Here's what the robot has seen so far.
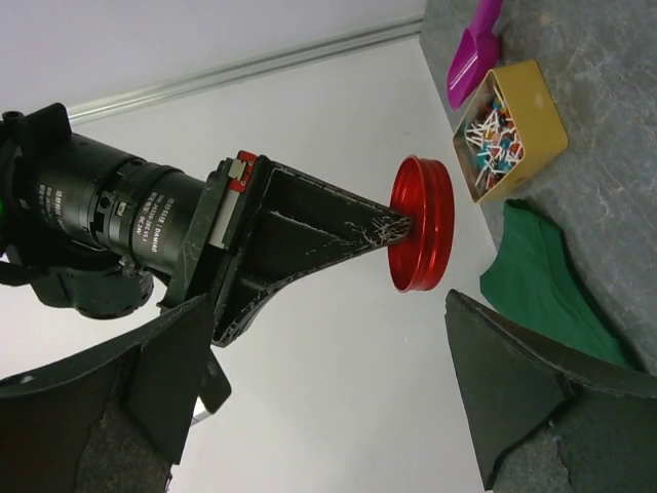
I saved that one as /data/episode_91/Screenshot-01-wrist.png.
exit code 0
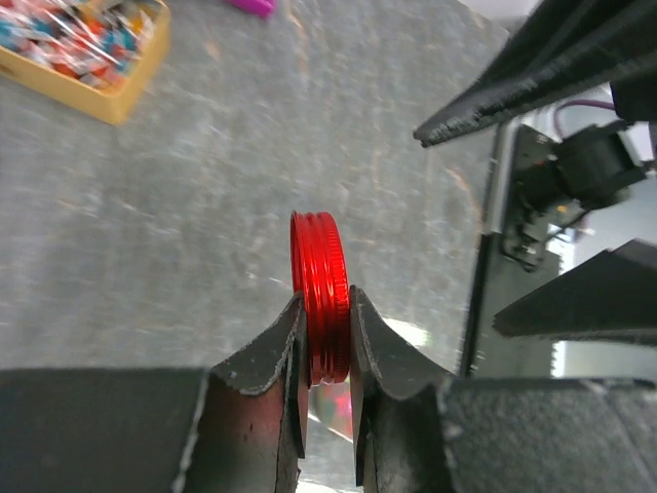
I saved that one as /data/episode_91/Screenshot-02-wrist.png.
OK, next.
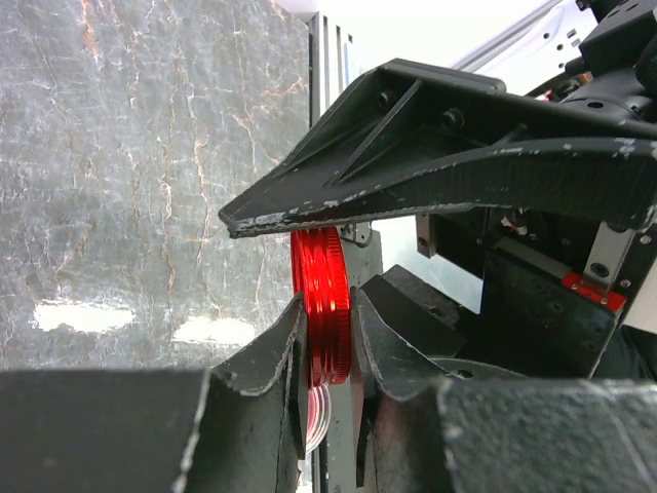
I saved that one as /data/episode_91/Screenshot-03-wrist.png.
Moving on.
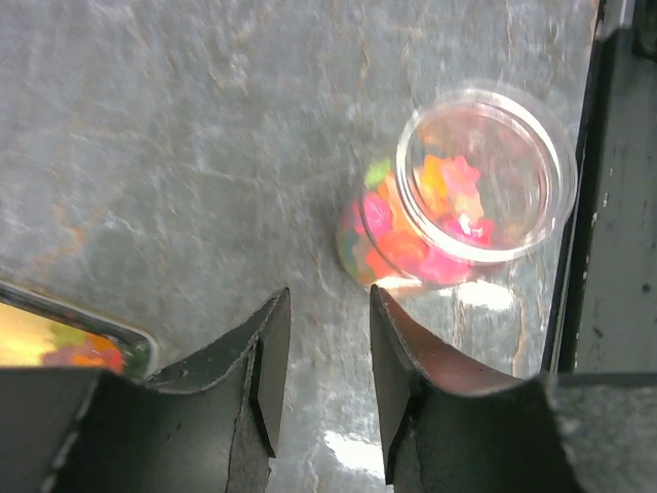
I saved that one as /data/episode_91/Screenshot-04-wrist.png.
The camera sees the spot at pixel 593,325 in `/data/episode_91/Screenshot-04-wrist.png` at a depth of 268 millimetres.
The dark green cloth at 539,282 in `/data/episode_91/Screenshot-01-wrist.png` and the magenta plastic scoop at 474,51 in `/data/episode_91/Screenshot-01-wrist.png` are 311 millimetres apart.
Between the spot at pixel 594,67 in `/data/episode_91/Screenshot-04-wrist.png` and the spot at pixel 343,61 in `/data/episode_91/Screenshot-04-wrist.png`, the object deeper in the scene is the spot at pixel 594,67 in `/data/episode_91/Screenshot-04-wrist.png`.
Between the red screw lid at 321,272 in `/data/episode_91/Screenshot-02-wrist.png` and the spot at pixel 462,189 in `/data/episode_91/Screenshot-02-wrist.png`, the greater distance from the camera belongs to the spot at pixel 462,189 in `/data/episode_91/Screenshot-02-wrist.png`.
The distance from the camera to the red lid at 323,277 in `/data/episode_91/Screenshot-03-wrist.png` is 119 millimetres.
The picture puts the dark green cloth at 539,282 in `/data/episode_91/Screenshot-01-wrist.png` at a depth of 530 millimetres.
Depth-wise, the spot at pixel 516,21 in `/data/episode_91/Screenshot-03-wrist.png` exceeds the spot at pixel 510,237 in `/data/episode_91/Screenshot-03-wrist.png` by 499 millimetres.
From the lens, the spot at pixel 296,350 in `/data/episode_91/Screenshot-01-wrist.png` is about 700 millimetres away.
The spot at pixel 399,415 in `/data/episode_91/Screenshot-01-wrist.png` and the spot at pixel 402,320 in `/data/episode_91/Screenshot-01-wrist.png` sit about 156 millimetres from each other.
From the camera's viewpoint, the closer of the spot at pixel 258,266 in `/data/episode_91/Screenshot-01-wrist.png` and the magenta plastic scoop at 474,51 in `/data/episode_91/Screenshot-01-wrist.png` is the spot at pixel 258,266 in `/data/episode_91/Screenshot-01-wrist.png`.
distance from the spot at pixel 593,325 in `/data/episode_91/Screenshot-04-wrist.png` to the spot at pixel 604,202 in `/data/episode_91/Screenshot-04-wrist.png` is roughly 89 millimetres
